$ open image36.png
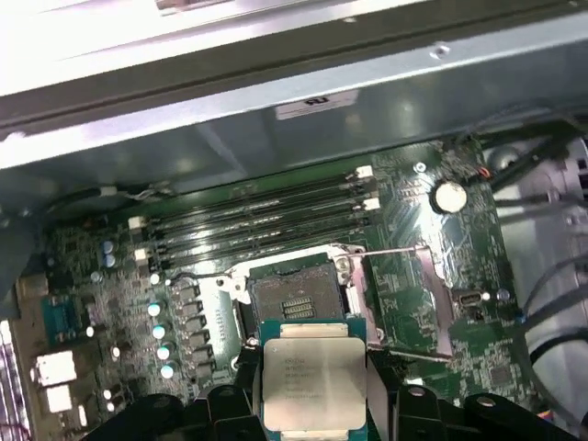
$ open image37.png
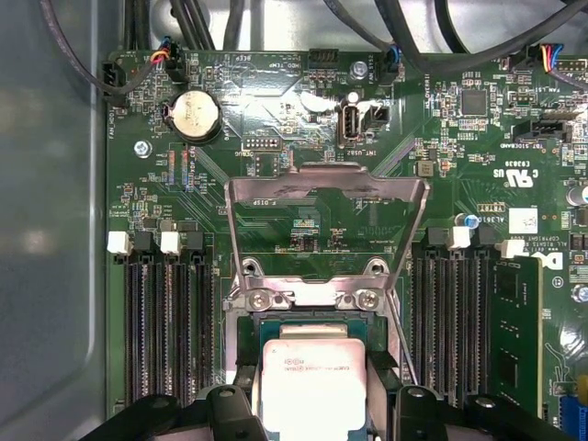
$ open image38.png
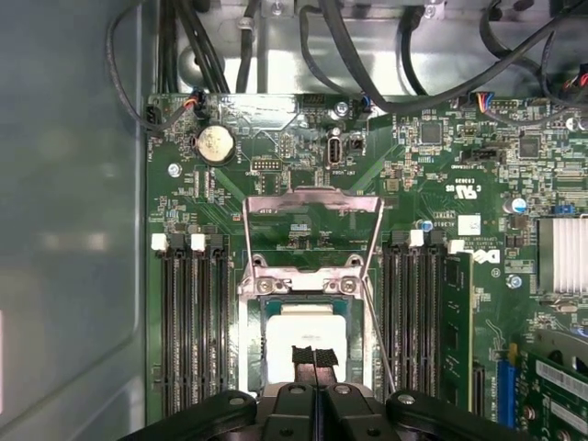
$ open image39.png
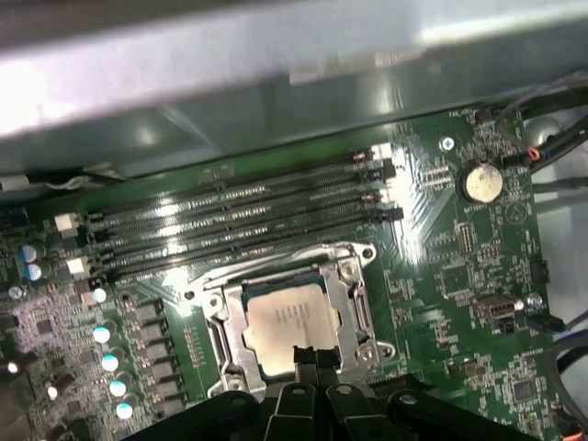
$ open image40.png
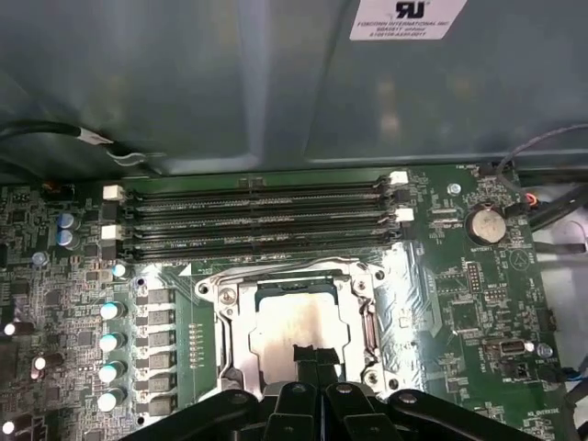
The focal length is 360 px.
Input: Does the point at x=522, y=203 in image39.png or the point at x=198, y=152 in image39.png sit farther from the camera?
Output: the point at x=522, y=203 in image39.png
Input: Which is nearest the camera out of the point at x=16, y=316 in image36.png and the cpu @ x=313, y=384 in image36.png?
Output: the cpu @ x=313, y=384 in image36.png
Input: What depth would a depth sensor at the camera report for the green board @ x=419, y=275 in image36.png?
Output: 9.5 inches
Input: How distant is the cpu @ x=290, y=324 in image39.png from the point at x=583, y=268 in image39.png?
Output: 7.2 inches
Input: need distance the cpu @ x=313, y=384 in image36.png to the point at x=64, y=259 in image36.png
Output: 7.8 inches
